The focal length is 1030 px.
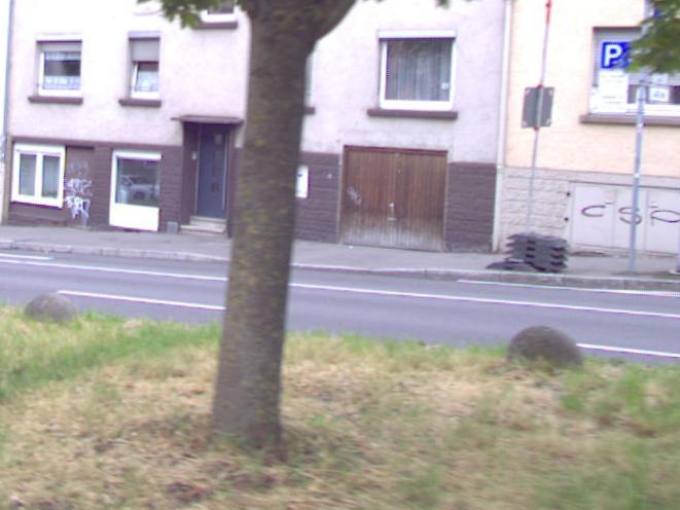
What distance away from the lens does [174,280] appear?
47.3 feet

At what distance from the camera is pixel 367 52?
2045 centimetres

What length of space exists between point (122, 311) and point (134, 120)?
13317mm

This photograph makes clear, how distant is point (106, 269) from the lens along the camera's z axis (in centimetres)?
1582

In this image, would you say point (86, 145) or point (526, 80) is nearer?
point (526, 80)

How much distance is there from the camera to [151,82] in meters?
23.2

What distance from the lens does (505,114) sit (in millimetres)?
19268

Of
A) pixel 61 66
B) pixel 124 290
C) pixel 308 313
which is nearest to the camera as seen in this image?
pixel 308 313

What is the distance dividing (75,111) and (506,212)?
10643 mm

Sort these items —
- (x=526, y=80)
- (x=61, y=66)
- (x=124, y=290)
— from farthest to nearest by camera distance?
(x=61, y=66) → (x=526, y=80) → (x=124, y=290)

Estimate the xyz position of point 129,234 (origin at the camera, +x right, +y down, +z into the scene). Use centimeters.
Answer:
(-490, -42, 2350)

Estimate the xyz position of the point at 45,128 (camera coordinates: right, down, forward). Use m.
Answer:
(-7.27, -3.03, 24.55)

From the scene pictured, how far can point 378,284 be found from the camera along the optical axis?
15255 mm

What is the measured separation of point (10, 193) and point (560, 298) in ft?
53.1

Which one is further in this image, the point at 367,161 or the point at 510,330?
the point at 367,161

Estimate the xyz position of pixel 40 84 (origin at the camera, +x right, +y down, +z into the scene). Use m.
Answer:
(-7.47, -4.12, 24.72)

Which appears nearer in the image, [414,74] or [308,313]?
[308,313]

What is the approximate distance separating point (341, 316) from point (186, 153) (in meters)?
12.5

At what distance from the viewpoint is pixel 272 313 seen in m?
10.8

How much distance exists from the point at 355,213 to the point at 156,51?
6.11 meters

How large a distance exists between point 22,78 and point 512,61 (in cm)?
1244

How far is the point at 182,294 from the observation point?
12.4 metres

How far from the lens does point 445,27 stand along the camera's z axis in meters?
19.7
